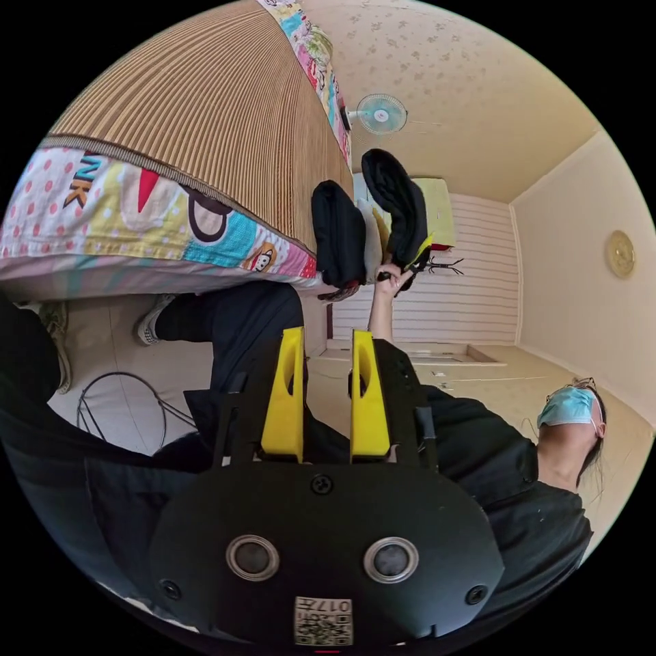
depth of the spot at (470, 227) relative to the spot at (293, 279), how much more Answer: about 146 centimetres
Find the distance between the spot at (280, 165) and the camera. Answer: about 36 centimetres
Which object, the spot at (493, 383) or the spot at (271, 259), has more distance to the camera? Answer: the spot at (493, 383)
